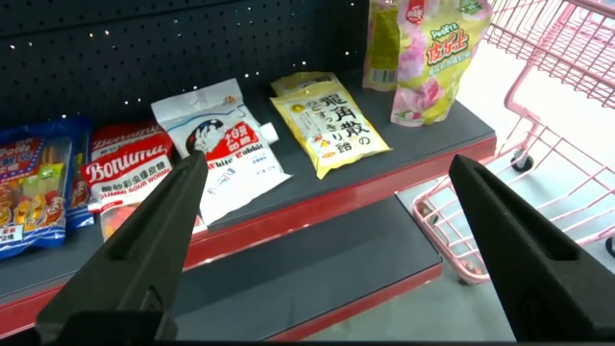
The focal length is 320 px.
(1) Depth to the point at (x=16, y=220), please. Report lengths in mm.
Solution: 388
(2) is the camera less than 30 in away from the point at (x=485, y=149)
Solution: Yes
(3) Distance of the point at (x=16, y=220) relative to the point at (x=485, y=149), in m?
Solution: 0.699
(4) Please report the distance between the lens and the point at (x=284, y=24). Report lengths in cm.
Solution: 55.8
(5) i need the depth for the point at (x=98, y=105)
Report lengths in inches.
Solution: 20.6
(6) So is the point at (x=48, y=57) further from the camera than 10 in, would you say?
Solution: Yes
